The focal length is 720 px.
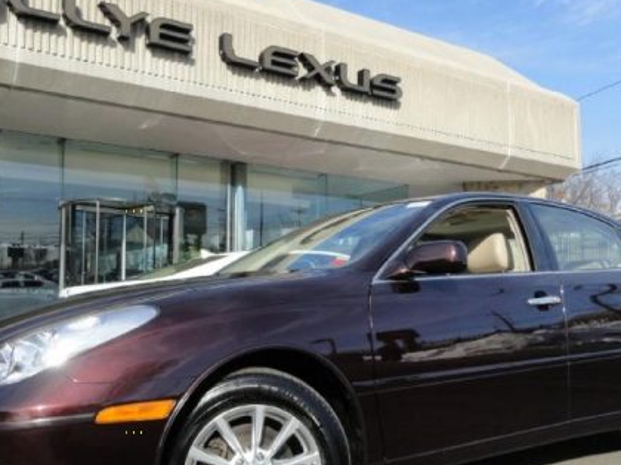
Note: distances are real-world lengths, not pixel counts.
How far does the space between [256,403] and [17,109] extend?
936cm

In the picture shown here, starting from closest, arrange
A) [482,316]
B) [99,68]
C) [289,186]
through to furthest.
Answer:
[482,316] → [99,68] → [289,186]

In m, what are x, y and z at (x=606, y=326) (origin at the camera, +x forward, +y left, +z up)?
(4.06, -1.66, -0.53)

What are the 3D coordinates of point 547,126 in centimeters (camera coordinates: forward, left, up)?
(1611, -522, 233)

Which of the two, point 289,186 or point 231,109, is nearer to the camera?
point 231,109

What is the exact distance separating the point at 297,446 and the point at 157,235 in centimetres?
1130

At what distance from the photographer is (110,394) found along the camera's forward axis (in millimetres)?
2535

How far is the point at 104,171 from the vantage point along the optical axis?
13.3 m

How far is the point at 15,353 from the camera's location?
267 cm

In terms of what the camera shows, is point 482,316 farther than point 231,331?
Yes

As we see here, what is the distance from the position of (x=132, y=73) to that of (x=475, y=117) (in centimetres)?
726

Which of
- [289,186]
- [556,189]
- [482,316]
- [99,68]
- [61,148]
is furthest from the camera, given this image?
[556,189]

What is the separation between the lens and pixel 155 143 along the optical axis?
43.1 feet

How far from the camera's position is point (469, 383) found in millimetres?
3346

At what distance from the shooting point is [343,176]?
16.2m

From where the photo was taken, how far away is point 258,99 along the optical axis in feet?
38.4

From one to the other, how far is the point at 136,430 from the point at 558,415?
89.6 inches

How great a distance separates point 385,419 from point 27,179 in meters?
11.0

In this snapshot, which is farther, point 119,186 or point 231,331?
point 119,186

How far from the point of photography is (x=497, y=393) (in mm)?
3451

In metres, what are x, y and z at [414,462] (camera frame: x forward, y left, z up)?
(3.18, -0.46, -1.03)

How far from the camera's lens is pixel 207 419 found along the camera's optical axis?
2.71 metres

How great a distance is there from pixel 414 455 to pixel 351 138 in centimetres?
1019
